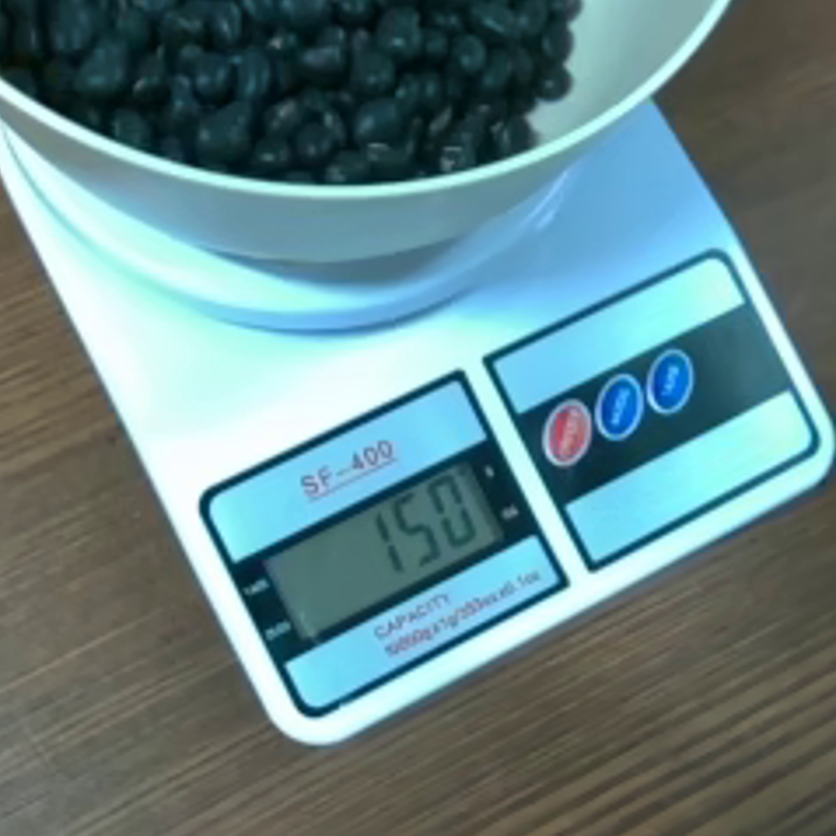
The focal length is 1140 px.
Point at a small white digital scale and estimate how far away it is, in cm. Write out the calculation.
Position in the image: (438, 473)
Edge pixels: (133, 442), (687, 165)
Apparent span = √((687 − 133)² + (442 − 165)²) = 619 px
Actual span ≈ 14.9 cm
Depth = focal length × actual span ÷ apparent span = 1140 × 14.9 ÷ 619 = 27.4 cm
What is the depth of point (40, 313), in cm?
27.6
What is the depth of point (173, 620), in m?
0.264
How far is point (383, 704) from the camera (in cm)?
24.9
